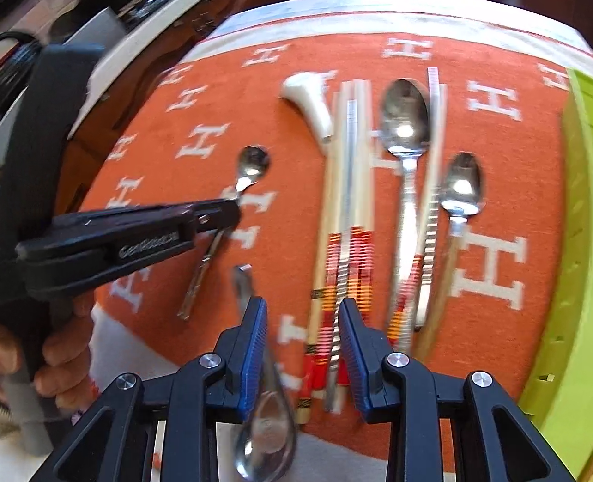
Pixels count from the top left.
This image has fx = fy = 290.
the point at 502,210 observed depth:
14.4 cm
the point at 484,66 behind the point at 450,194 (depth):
3.9 cm
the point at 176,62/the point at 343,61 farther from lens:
the point at 176,62
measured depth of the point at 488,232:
14.3 cm
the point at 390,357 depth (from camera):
7.8 cm
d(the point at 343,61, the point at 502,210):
21.5 cm
